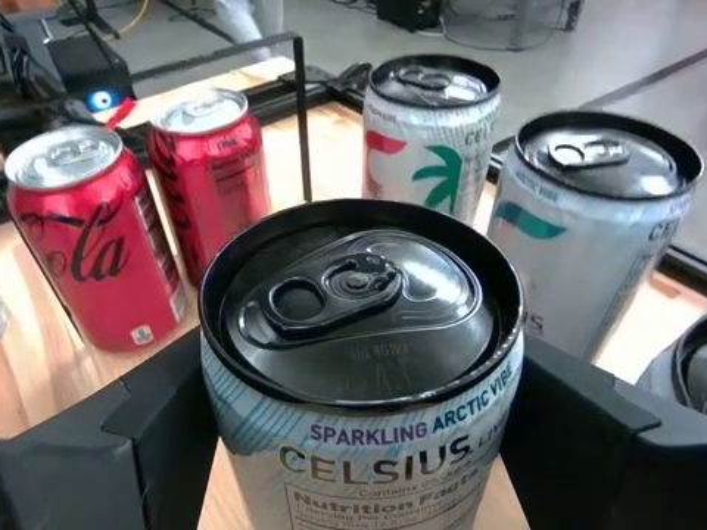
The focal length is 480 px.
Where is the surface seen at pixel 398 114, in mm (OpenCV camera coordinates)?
(17, -59, 188)

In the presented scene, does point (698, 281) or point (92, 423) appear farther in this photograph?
point (698, 281)

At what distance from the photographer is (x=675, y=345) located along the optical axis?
0.345 feet

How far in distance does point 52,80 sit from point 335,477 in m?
0.488

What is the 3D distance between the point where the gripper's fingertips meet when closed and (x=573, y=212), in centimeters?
8.0

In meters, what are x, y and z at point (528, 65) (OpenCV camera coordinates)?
(1.034, -1.190, 2.909)

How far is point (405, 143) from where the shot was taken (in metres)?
0.193

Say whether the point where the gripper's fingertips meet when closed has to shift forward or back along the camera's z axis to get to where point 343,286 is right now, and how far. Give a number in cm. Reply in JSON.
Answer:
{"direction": "back", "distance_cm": 2.7}

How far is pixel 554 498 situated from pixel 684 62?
3.598 m

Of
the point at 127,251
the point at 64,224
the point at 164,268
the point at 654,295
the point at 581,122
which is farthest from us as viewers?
the point at 654,295

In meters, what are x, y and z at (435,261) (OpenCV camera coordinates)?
(0.015, -0.001, 0.088)

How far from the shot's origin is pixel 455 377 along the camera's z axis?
7.1 cm

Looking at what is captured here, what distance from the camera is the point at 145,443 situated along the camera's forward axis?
0.199 feet

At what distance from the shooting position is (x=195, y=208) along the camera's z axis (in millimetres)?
260

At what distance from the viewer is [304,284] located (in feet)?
0.274

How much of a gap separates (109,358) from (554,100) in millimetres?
2726

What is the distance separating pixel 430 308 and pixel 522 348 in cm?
1.6

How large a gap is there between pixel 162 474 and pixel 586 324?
0.502 feet

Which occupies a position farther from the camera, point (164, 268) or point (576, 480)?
point (164, 268)

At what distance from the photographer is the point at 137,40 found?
3276 mm

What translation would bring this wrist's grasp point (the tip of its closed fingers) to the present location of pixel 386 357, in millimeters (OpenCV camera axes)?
(3, -4, -37)

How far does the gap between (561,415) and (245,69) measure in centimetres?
75.0

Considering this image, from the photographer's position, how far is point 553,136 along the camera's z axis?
6.67 inches

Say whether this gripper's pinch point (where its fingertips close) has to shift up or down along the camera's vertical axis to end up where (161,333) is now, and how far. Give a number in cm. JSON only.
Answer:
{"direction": "down", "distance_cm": 2.3}

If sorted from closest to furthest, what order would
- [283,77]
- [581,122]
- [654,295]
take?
[581,122] < [654,295] < [283,77]

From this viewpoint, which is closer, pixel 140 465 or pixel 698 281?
pixel 140 465

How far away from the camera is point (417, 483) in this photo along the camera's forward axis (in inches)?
2.89
